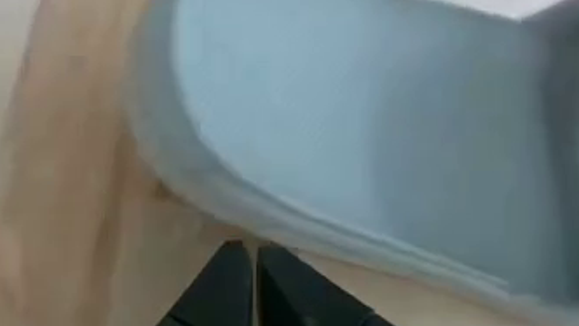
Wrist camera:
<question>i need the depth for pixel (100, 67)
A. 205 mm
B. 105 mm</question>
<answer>A. 205 mm</answer>
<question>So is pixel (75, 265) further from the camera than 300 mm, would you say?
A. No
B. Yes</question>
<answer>A. No</answer>
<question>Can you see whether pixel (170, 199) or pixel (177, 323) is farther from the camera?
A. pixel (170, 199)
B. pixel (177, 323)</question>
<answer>A. pixel (170, 199)</answer>
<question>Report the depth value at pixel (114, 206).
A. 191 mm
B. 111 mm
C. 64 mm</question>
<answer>A. 191 mm</answer>
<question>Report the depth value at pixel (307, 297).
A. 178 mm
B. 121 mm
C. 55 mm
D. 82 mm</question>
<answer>D. 82 mm</answer>
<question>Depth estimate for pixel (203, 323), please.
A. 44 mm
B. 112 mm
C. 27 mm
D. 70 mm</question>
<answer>D. 70 mm</answer>
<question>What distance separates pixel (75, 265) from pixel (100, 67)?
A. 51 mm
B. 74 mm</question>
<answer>B. 74 mm</answer>
